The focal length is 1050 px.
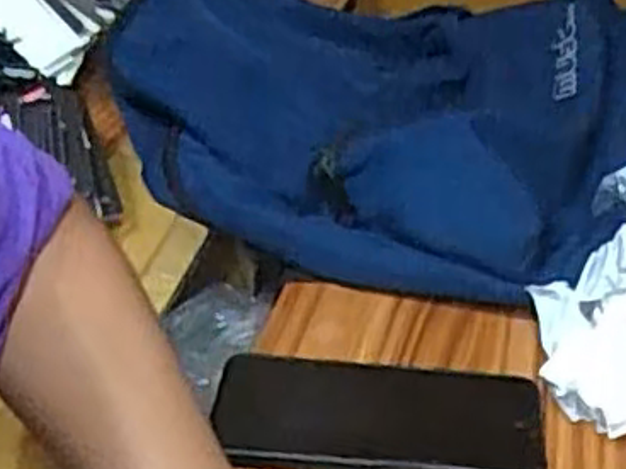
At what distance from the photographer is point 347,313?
0.675 m

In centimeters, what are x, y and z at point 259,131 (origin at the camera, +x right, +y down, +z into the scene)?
(-3.6, -7.0, 72.2)

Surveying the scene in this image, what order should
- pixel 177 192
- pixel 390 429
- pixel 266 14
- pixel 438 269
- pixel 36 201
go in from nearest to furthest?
1. pixel 36 201
2. pixel 390 429
3. pixel 438 269
4. pixel 177 192
5. pixel 266 14

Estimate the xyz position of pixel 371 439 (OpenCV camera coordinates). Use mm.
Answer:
(31, 107, 549)

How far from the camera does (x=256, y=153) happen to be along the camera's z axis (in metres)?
0.703

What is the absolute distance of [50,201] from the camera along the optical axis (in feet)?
1.385

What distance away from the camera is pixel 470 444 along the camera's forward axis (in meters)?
0.536

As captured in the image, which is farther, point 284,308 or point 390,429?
point 284,308

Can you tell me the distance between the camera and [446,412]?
0.559 meters

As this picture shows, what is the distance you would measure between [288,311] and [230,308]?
67 mm

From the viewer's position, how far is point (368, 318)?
2.211ft

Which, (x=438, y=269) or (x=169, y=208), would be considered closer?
(x=438, y=269)

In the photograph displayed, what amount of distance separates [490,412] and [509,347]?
10.8 centimetres

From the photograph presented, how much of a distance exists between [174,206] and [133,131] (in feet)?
0.337

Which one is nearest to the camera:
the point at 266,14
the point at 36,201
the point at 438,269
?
the point at 36,201

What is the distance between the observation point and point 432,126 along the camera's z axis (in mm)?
672

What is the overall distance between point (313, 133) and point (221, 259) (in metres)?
0.127

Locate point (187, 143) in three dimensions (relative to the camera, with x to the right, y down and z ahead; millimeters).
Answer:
(-84, -62, 725)

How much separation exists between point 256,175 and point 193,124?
7.7 centimetres

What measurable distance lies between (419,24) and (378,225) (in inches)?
11.30

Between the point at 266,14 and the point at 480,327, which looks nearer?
the point at 480,327

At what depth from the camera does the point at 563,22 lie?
30.67 inches

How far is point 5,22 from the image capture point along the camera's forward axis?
0.825 metres
